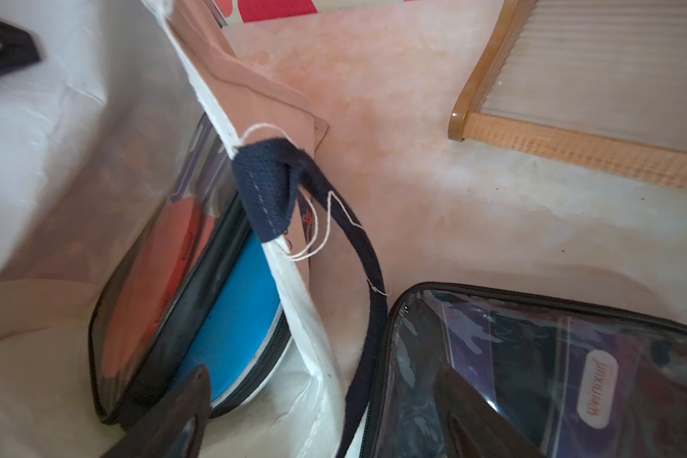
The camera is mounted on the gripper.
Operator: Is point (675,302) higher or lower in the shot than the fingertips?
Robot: higher
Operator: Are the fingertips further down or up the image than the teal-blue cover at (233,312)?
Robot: down
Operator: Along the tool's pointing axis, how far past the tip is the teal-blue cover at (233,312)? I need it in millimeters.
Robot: 92
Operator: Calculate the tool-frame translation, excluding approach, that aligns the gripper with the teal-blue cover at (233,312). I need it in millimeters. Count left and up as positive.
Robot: +66, -55
